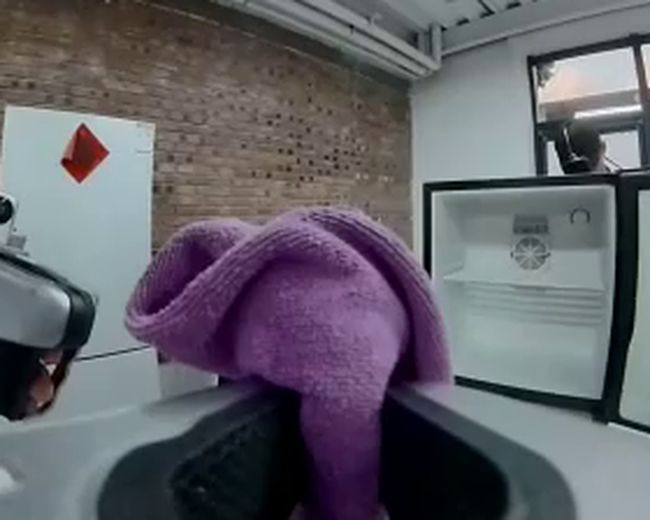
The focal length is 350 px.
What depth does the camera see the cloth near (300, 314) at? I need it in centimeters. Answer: Measured from the camera, the cloth near (300, 314) is 9.5cm away.
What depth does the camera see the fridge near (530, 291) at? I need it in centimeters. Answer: Measured from the camera, the fridge near (530, 291) is 78.9cm away.
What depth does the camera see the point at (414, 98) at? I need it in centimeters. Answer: Measured from the camera, the point at (414, 98) is 301.7cm away.
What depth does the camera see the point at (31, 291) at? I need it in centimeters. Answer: Measured from the camera, the point at (31, 291) is 10.5cm away.
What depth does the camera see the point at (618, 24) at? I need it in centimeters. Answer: Measured from the camera, the point at (618, 24) is 172.9cm away.
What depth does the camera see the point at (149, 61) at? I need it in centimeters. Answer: Measured from the camera, the point at (149, 61) is 158.1cm away.
